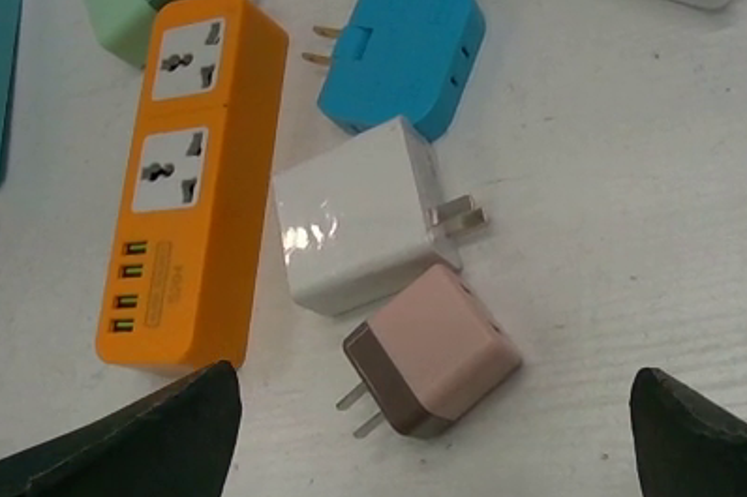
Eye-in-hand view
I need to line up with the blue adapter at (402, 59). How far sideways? 0.7 inches left
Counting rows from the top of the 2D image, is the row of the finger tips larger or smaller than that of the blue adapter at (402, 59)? larger
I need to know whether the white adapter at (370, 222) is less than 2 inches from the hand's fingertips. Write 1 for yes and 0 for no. 0
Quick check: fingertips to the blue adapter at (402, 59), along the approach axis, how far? 6.6 inches
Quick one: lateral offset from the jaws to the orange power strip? 3.9 inches left
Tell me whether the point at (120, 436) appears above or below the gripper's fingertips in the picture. below
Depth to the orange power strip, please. 11.2 inches
